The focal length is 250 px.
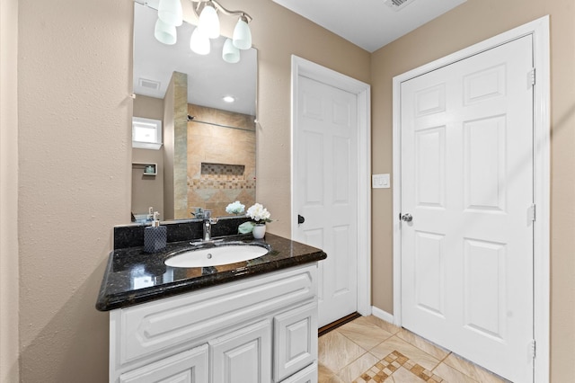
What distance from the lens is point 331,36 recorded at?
2031mm

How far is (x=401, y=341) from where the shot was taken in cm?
192

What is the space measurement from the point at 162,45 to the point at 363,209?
1960mm

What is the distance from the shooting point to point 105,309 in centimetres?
68

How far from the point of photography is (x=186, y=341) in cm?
82

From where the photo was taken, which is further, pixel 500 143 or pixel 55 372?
pixel 500 143

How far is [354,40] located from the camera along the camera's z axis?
2.15 m

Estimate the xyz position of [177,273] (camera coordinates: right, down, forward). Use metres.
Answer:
(-0.39, 0.29, 0.87)

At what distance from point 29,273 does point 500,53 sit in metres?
2.75

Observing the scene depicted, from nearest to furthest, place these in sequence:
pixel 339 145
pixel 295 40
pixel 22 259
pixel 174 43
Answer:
pixel 22 259 < pixel 174 43 < pixel 295 40 < pixel 339 145

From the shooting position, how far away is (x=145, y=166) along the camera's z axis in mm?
1279

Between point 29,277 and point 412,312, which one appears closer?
point 29,277

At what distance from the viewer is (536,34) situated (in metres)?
1.39

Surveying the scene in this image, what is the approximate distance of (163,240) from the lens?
119 cm

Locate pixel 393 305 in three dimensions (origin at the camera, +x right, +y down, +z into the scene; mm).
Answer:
(923, 985, 2133)

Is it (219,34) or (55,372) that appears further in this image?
(219,34)

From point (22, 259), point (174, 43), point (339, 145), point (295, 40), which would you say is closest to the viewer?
point (22, 259)

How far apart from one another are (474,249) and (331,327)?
126cm

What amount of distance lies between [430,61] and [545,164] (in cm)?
105

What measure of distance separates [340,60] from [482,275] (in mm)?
1931

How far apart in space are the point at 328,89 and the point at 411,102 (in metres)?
0.69

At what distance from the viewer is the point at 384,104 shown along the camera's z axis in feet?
7.30

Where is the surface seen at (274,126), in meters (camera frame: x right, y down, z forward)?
(-0.09, -0.45, 1.71)
